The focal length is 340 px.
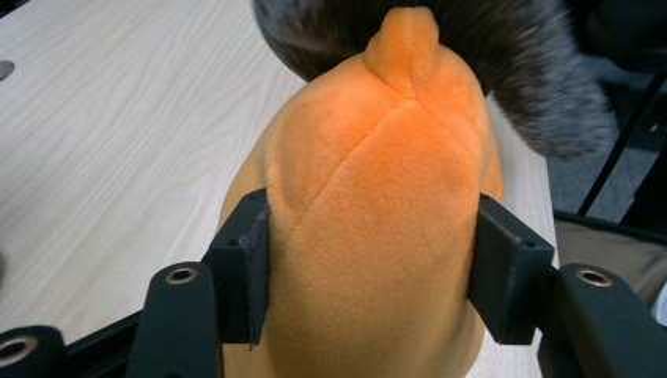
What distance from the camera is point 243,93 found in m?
0.300

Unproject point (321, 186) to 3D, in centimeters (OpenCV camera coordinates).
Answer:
(-0.3, -0.1, 8.2)

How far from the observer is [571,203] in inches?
38.58

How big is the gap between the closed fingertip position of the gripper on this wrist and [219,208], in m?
0.145

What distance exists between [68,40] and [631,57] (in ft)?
1.746

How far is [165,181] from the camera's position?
0.807ft

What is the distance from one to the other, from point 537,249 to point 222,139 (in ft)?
0.795

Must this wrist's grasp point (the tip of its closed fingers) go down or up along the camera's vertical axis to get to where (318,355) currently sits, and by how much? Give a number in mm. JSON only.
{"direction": "down", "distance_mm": 31}

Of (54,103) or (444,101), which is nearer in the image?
(444,101)

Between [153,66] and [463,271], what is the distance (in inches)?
13.90

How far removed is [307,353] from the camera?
0.079 metres

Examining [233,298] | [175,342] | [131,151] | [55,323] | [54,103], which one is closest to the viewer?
[175,342]

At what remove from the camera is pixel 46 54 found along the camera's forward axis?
0.357 meters

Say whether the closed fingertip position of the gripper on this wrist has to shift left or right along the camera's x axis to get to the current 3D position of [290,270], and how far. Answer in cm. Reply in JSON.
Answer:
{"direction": "left", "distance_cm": 2.0}

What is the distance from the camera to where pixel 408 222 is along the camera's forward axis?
8.0 cm

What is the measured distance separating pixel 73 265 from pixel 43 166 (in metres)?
0.104

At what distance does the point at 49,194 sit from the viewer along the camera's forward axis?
0.801 ft

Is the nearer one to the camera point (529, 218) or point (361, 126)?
point (361, 126)

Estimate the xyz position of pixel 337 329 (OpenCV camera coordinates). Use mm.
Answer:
(1, 32, 78)

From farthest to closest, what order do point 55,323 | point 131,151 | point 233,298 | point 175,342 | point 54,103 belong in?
point 54,103
point 131,151
point 55,323
point 233,298
point 175,342

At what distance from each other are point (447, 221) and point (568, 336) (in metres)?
0.032

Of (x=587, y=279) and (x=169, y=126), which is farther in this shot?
(x=169, y=126)

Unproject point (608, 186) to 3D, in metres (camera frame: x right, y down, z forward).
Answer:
(0.817, -0.008, 1.008)

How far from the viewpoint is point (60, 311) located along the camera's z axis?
0.193 m

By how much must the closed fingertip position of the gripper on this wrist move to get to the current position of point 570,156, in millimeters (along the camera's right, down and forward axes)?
(87, -21, 24)

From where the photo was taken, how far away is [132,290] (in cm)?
19.8

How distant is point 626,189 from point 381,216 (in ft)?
4.107
